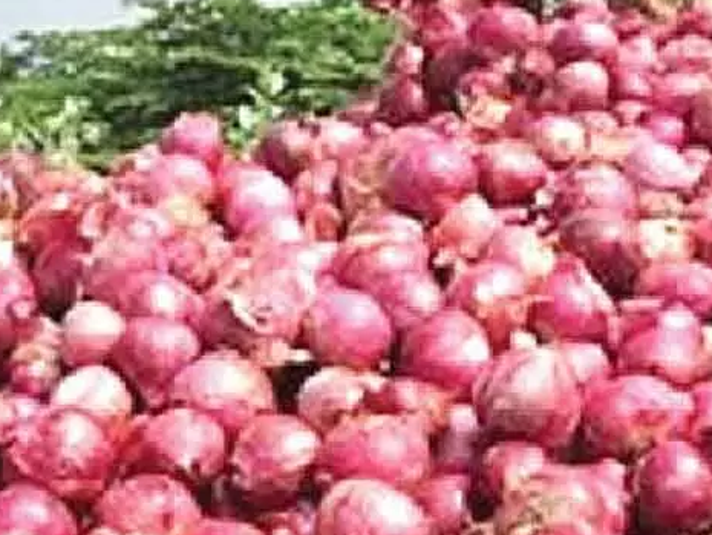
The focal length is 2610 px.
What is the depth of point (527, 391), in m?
1.495
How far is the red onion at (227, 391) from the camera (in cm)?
154.9
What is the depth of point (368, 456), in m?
1.486
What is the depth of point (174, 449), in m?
1.499
